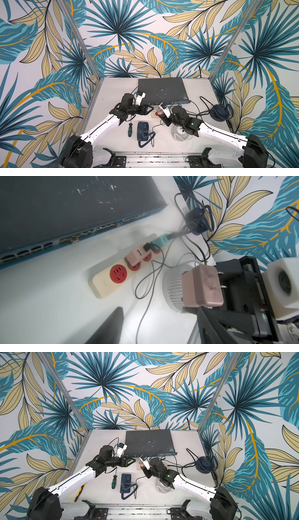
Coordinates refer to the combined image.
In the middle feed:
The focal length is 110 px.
Question: How far sideways must you move the gripper to be aligned with the strip near (103, 286), in meters? Count right as positive.
Answer: -0.106

Question: The strip near (103, 286): still ahead of the fingertips after they advance 0.2 metres in the direction they face? Reply YES or NO.
Answer: NO.

Question: How far should the end effector advance along its axis to be level with the pink adapter near (136, 257), in meters?
Answer: 0.133

Question: Operator check: the pink adapter near (136, 257) left or right of TCP?
Answer: left

Question: Gripper tips nearest to the teal adapter near (161, 239) or the end socket near (118, 275)?
Answer: end socket

